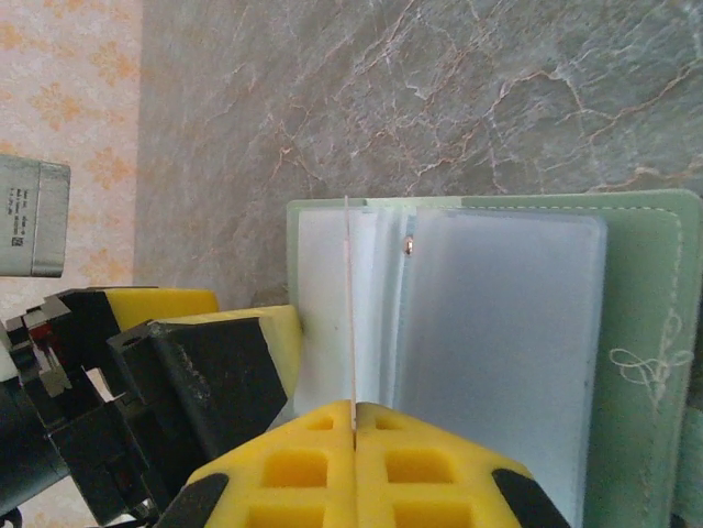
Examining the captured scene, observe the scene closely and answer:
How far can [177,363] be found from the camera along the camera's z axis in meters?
0.139

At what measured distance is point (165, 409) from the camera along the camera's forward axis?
0.462ft

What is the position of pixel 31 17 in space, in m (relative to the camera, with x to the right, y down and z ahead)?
(-0.405, -0.303, 0.532)

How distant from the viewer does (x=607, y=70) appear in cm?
9.6

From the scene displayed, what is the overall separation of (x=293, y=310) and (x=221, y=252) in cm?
13.3

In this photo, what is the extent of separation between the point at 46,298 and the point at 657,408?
26.1cm

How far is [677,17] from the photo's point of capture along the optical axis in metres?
0.086

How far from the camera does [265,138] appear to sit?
0.245m

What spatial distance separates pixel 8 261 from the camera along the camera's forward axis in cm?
14.8

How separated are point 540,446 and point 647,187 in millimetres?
62

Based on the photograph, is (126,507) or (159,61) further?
(159,61)

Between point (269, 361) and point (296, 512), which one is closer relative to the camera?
point (296, 512)

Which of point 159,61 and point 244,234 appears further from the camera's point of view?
point 159,61

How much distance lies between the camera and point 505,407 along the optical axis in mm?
106

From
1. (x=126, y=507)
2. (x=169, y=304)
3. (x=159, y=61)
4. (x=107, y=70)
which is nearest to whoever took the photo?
(x=126, y=507)

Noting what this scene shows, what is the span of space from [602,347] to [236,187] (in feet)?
0.779

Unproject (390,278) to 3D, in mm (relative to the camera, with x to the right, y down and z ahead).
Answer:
(11, 6, 142)

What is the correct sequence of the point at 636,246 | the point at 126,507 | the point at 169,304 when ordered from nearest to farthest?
the point at 636,246
the point at 126,507
the point at 169,304

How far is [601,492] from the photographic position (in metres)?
0.094

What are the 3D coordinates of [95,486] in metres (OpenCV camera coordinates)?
(-0.087, 0.076, 0.142)

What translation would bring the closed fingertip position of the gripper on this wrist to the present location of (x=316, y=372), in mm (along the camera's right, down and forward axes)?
(-17, 12, 90)

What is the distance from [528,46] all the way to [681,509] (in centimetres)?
11.1

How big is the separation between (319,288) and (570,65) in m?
0.114

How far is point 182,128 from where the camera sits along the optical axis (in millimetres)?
392

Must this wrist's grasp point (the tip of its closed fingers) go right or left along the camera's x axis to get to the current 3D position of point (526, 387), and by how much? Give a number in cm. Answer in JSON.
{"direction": "right", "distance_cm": 4.0}

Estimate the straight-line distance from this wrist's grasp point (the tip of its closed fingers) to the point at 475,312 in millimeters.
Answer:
41

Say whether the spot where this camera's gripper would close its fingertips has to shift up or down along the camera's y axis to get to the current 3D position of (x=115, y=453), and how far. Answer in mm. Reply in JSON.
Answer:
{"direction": "down", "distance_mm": 31}
